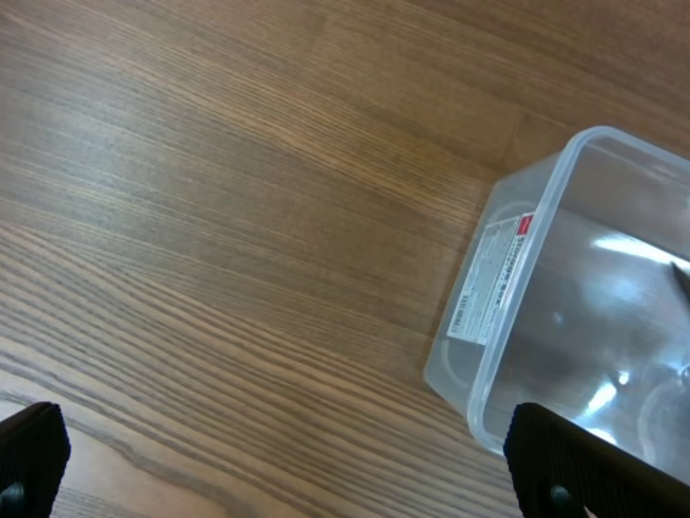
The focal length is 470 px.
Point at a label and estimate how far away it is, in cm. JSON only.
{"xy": [480, 301], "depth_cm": 26.7}
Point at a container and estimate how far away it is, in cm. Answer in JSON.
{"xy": [569, 337], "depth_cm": 34.7}
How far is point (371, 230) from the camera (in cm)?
33.4
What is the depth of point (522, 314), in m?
0.344
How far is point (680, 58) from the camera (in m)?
0.358
